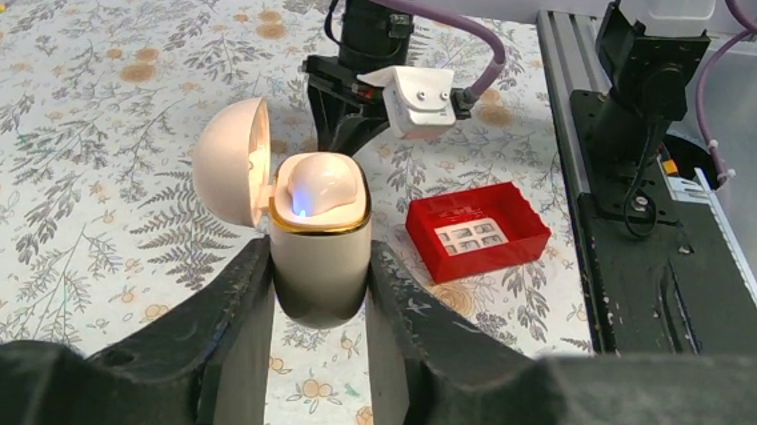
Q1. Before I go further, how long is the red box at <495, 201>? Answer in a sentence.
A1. It's 10.8 centimeters long.

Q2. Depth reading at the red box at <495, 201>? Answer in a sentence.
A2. I'd say 50.5 centimeters.

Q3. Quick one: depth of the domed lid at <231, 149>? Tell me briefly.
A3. Maybe 11.5 centimeters.

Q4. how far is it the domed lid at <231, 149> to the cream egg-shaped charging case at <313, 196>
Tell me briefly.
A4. Close to 1.9 centimeters.

